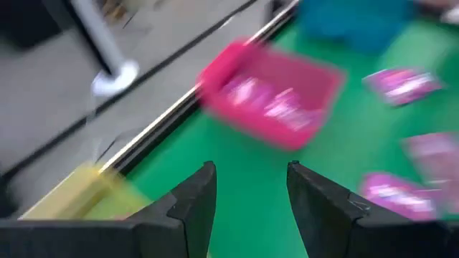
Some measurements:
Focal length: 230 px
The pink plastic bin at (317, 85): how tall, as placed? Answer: Its top is 0.064 m up.
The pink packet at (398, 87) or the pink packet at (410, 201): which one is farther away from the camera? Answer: The pink packet at (398, 87) is further.
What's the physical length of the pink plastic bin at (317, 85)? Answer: I'd guess 0.189 m.
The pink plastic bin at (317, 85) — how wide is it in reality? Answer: I'd say 0.135 m.
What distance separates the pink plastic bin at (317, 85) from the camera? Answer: 0.366 m.
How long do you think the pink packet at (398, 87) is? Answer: Roughly 0.118 m.
